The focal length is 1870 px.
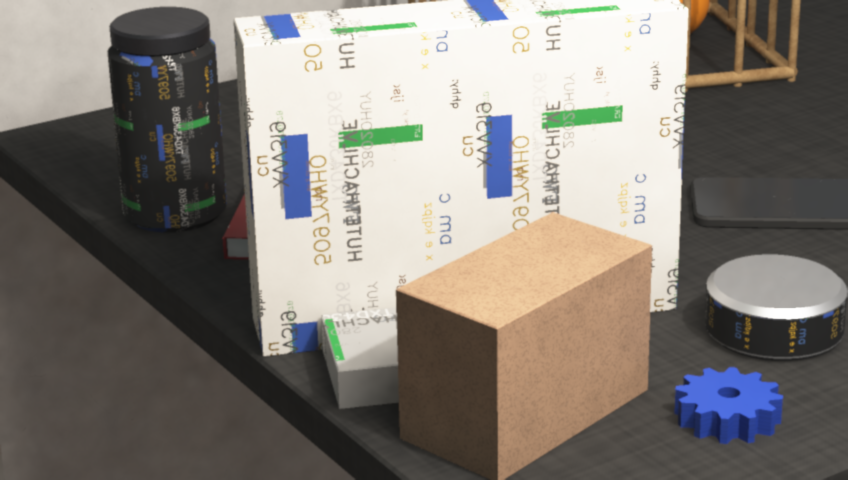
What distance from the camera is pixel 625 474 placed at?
39.95 inches

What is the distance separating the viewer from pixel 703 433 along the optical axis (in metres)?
1.047

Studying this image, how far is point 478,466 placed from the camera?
101.5 centimetres

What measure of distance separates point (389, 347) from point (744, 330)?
214 mm

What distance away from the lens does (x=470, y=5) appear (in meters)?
1.123

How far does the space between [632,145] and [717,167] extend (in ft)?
0.930

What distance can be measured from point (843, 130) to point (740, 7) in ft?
0.468

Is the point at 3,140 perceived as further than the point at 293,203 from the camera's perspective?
Yes

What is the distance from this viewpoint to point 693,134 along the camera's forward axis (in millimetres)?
1469

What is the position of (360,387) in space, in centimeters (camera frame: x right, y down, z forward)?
(-3.7, 8.5, 108.2)

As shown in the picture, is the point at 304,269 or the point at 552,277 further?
the point at 304,269

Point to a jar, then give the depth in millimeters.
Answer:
(167, 118), 1278 millimeters

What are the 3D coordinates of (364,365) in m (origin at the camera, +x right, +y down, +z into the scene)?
(-0.034, 0.072, 1.079)

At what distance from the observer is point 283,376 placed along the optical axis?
112.4cm

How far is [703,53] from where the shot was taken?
5.394ft

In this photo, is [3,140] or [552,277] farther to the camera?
[3,140]

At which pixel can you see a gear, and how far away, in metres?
[728, 405], 1.048 metres

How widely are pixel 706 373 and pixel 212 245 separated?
384 millimetres

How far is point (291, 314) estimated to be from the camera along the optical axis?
3.735 feet
